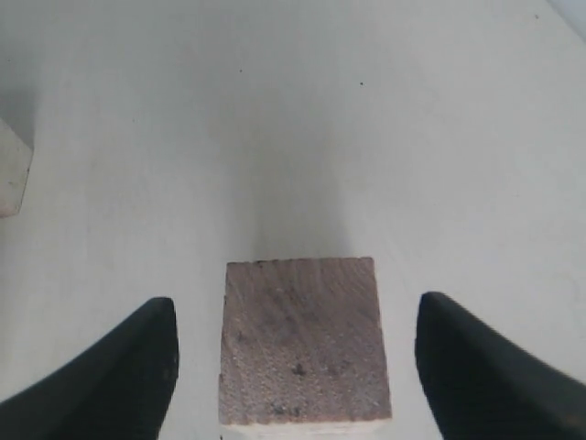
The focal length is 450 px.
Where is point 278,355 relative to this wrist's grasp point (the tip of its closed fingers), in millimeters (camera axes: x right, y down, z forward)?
(-6, 14, 21)

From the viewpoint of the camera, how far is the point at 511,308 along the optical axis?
19.3cm

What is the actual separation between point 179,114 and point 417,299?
163 millimetres

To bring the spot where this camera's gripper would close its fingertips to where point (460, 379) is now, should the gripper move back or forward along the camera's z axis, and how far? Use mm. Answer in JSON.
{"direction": "back", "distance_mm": 26}

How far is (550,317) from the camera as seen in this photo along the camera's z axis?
19.0 centimetres

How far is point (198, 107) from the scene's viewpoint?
26.1cm

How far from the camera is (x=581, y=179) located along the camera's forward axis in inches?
8.71

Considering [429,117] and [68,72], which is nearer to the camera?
[429,117]

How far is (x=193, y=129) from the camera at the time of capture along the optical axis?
253 millimetres

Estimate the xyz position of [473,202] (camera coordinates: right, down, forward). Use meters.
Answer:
(0.088, 0.000, 0.219)

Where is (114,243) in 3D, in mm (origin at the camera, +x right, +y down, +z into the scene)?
(-86, 20, 221)

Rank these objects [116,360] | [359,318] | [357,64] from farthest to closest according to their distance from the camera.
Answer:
[357,64] > [359,318] > [116,360]

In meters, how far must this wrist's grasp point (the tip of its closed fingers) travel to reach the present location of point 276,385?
0.028

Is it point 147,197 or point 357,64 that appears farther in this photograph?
point 357,64

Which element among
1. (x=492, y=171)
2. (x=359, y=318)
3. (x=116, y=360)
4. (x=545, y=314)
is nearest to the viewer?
(x=116, y=360)

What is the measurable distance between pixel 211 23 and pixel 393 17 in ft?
0.381

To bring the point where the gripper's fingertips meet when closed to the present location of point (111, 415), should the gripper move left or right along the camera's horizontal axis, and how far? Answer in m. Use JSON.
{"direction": "left", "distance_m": 0.033}

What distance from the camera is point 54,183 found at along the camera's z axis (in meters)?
0.241

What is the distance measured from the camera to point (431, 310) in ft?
0.351

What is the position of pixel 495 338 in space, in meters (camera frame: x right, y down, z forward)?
(0.041, 0.028, 0.092)

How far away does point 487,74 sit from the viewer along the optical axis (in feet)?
0.848

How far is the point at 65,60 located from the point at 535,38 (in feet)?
0.943

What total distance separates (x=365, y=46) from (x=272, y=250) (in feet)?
0.471

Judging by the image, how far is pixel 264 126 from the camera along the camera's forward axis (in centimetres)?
25.1

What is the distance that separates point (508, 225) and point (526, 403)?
15.8 centimetres

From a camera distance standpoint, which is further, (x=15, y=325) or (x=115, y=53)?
(x=115, y=53)

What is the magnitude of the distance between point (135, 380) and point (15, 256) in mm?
166
